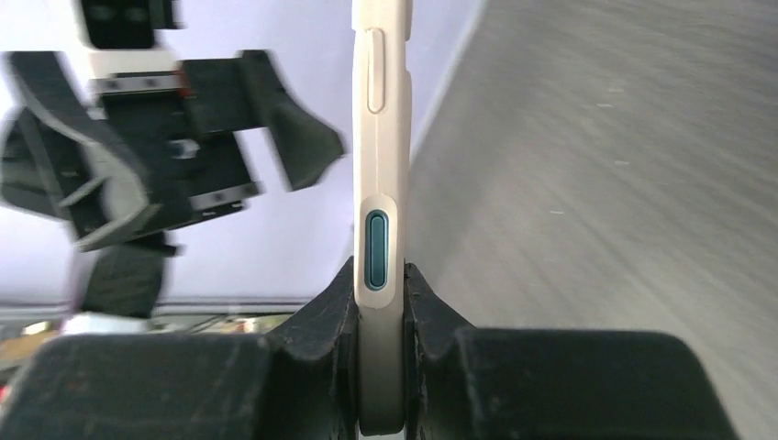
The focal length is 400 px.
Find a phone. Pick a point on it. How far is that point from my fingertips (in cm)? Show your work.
Where the fingertips would meet: pixel (383, 266), depth ≈ 14.9 cm
Phone: pixel (379, 251), depth ≈ 9.0 cm
Ahead = object depth - fingertip depth = 9.0 - 14.9 = -5.9 cm
Right of the fingertips ≈ 0.0 cm
Down from the fingertips ≈ -1.0 cm
Straight-line distance = sqrt(ahead^2 + right^2 + down^2) = sqrt((-5.9)^2 + 0.0^2 + (-1.0)^2) = 6.0 cm
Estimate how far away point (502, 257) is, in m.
0.427
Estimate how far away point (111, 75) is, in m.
0.227
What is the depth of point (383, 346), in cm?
8.9
